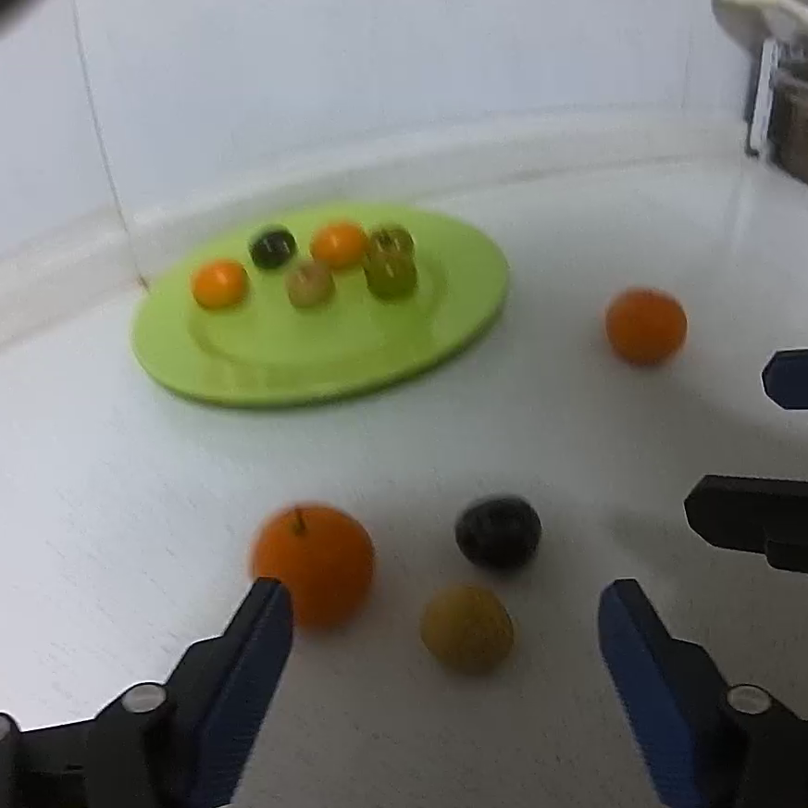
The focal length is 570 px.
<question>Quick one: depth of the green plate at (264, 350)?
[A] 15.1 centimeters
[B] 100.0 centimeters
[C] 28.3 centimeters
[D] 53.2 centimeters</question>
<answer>C</answer>
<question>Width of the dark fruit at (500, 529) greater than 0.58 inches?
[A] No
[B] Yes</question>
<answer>B</answer>
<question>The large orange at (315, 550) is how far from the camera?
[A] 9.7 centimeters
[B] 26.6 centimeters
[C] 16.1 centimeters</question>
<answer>C</answer>
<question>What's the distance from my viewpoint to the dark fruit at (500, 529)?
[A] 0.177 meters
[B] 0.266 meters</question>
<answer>A</answer>
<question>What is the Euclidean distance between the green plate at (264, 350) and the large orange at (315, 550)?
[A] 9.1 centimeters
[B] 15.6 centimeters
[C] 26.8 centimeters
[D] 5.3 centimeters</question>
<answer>B</answer>
